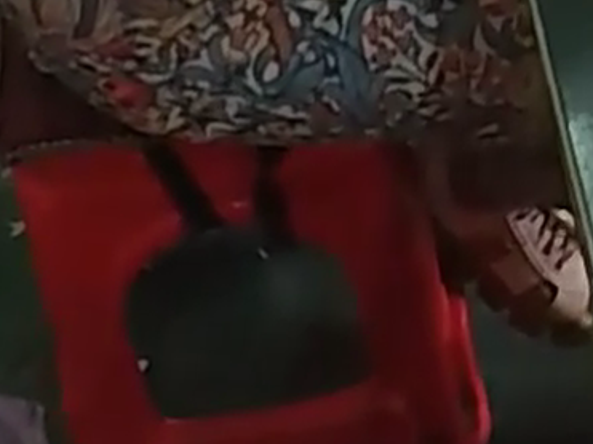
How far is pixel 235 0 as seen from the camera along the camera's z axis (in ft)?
2.438

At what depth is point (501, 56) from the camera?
719mm

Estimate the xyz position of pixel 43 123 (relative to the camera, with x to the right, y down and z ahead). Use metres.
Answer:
(-0.171, -0.068, 0.861)

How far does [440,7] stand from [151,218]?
28.4 cm

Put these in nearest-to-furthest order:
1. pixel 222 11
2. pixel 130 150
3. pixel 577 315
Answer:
pixel 222 11 < pixel 130 150 < pixel 577 315

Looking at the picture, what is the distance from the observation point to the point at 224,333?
55.30 inches

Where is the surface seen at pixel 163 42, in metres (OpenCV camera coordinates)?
(-0.080, -0.109, 0.751)

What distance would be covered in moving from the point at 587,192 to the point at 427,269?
0.551 metres

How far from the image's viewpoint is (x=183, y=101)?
77.2 centimetres

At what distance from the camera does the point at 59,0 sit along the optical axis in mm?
748

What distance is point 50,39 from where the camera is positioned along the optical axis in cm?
77.4

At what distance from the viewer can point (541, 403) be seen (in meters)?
1.221

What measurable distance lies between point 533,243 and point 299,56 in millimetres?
434

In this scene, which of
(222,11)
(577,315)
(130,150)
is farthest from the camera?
(577,315)

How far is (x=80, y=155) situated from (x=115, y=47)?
5.17 inches

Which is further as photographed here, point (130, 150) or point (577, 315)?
point (577, 315)

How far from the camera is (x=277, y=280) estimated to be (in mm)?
1364

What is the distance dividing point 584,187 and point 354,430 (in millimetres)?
709

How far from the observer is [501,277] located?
1120mm

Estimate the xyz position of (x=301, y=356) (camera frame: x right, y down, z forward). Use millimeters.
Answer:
(7, 152, 1394)

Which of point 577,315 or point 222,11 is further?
point 577,315

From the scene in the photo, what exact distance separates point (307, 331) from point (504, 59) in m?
0.706
